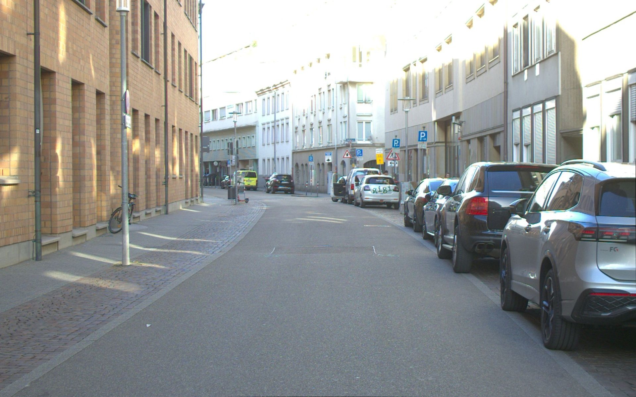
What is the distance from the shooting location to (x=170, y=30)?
4155 cm

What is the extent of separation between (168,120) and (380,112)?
1561 inches

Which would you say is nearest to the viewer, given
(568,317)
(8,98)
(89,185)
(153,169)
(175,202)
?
(568,317)

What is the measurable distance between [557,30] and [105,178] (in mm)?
11326

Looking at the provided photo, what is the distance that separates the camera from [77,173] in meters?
23.1

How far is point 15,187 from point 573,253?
11.4 meters

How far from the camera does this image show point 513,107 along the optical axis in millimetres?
34056

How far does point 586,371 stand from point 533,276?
249cm

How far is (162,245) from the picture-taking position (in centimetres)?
2420

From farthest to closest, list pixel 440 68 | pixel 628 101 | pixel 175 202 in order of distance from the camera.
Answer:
pixel 440 68
pixel 175 202
pixel 628 101

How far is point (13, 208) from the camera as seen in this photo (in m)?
18.3

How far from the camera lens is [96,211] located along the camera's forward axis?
25139mm

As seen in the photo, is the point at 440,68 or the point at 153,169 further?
the point at 440,68

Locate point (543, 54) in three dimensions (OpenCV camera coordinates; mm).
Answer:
(5819, -3567, 28969)

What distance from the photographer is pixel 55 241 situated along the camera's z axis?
68.6 feet

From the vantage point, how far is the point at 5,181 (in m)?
17.7

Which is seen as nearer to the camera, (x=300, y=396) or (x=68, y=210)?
(x=300, y=396)

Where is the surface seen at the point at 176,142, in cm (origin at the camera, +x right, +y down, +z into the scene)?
(-518, -193, 4223)

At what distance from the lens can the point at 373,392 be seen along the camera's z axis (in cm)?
771

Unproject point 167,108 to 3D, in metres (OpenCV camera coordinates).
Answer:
(-5.27, -3.05, 40.40)

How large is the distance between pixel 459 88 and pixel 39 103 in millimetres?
29637

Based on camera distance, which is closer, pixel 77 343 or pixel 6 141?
pixel 77 343

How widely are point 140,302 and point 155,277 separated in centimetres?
312
